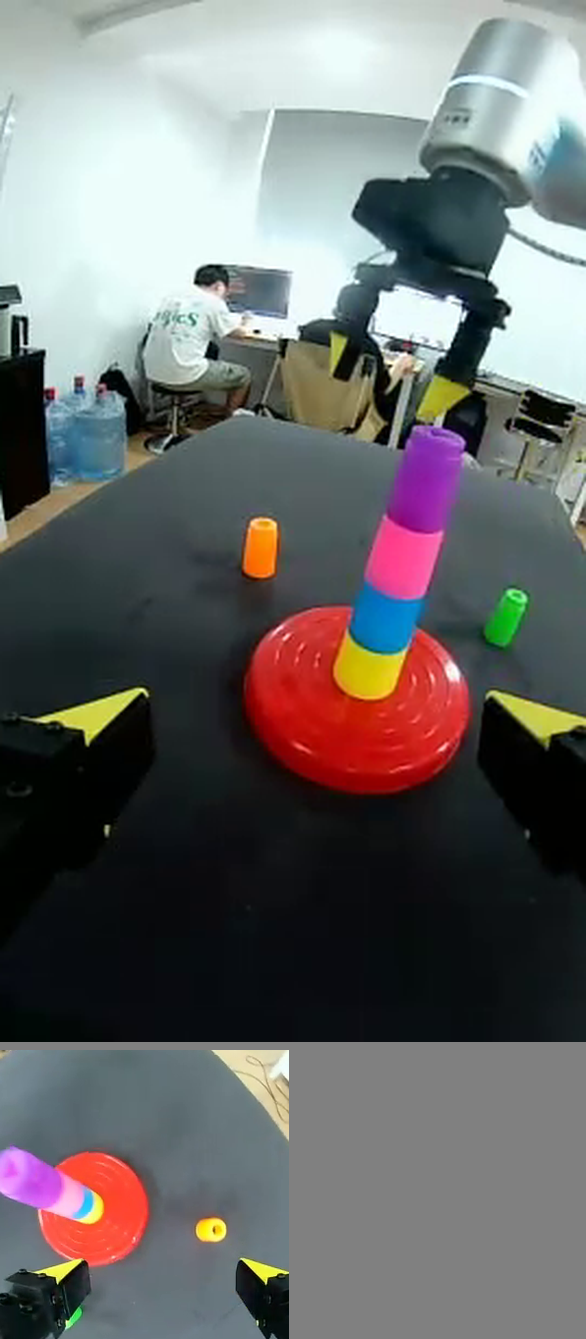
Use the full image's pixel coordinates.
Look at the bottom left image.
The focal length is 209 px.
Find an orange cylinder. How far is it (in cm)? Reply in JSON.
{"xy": [211, 1229], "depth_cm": 26.3}
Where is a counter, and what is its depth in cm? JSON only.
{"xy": [164, 1089], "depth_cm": 35.2}
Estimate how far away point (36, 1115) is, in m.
0.321
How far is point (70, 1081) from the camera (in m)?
0.339
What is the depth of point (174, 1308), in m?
0.283
